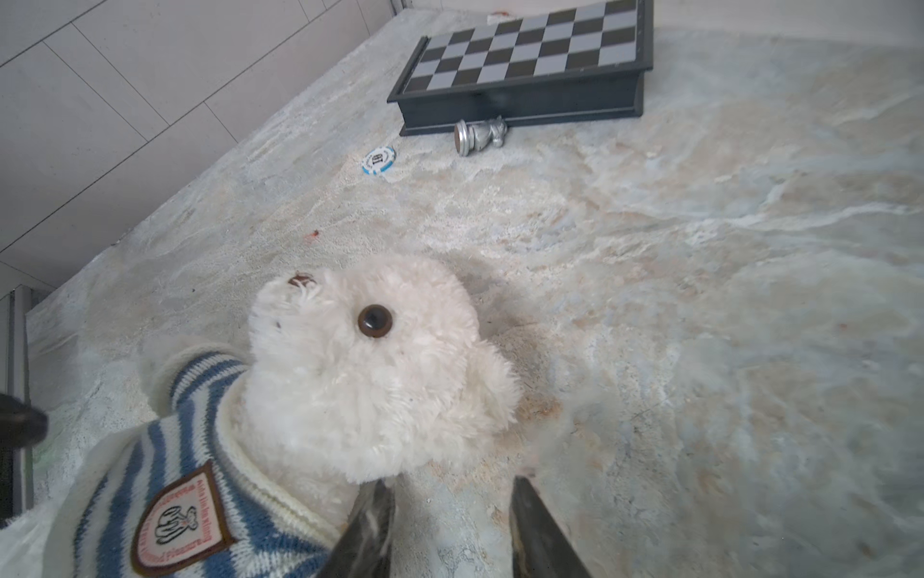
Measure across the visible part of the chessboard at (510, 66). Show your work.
Actual size ≈ 24.5 cm
Edges: (401, 76), (651, 55)
Size in the image = √((651 − 401)² + (76 − 55)²) = 251 px
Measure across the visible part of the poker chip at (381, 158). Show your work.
Actual size ≈ 4.0 cm
Edges: (364, 170), (394, 150)
Size in the image = √((394 − 364)² + (170 − 150)²) = 36 px
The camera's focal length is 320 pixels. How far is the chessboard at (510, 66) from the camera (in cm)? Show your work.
Depth = focal length × actual size ÷ size in the image = 320 × 24.5 ÷ 251 = 31.2 cm
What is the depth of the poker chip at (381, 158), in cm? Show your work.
Depth = focal length × actual size ÷ size in the image = 320 × 4.0 ÷ 36 = 35.6 cm
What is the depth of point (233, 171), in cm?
45.4
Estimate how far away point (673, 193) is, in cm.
24.4
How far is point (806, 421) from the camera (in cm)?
16.2
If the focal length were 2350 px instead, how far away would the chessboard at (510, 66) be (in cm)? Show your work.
Depth = focal length × actual size ÷ size in the image = 2350 × 24.5 ÷ 251 = 229.4 cm
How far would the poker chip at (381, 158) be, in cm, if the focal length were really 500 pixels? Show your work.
Depth = focal length × actual size ÷ size in the image = 500 × 4.0 ÷ 36 = 55.6 cm
